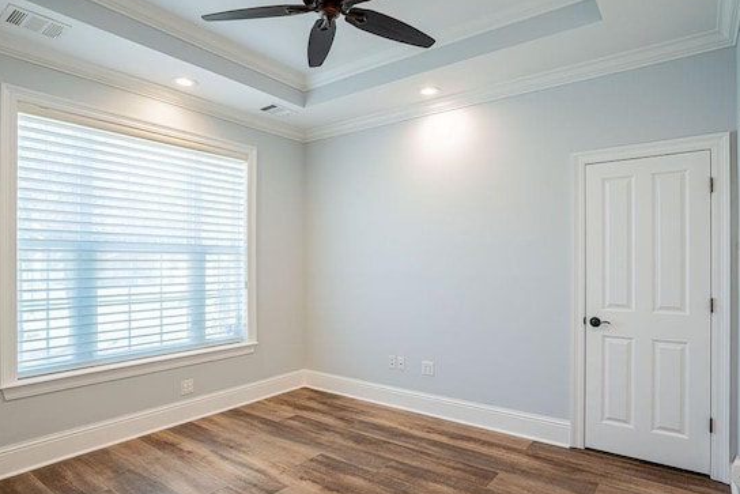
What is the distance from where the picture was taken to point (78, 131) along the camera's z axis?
317 centimetres

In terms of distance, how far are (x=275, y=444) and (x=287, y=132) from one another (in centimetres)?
300

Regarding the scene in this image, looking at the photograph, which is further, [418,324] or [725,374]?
[418,324]

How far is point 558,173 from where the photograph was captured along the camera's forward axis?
3.39 meters

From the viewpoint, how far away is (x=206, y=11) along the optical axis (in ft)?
9.87

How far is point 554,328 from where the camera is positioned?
3.37m

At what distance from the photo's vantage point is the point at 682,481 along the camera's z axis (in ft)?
9.10

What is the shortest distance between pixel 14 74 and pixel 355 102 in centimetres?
245

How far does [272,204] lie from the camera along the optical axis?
15.0 ft

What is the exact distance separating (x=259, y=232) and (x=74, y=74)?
1949 millimetres

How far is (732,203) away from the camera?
9.02ft

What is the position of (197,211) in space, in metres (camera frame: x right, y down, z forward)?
(-1.52, -0.31, 3.95)

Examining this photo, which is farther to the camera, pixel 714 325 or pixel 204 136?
pixel 204 136

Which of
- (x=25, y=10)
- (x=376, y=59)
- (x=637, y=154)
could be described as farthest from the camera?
(x=376, y=59)

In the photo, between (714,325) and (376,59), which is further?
(376,59)

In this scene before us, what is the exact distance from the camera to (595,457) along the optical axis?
3.09 meters

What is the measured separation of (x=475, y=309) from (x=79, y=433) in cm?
307

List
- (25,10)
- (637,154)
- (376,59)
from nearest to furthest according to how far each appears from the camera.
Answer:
(25,10), (637,154), (376,59)

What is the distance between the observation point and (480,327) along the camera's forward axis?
146 inches

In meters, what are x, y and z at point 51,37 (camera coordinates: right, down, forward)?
(-1.99, -1.31, 2.79)

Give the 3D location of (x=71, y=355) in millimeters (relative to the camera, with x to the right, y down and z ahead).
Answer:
(-2100, 765, 3110)

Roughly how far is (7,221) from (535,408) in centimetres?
384

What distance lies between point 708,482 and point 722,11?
2715 millimetres
